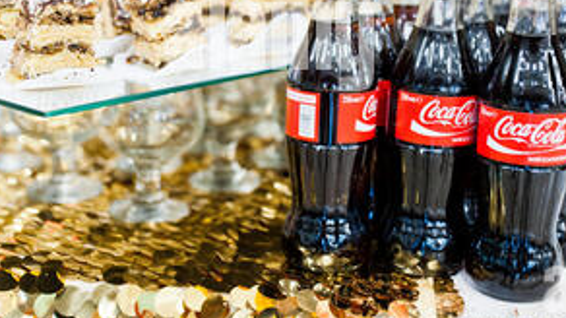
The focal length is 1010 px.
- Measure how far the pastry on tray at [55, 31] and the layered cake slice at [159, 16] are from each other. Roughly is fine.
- 72 millimetres
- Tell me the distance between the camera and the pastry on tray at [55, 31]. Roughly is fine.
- 641 millimetres
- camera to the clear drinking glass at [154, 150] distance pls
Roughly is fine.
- 746 millimetres
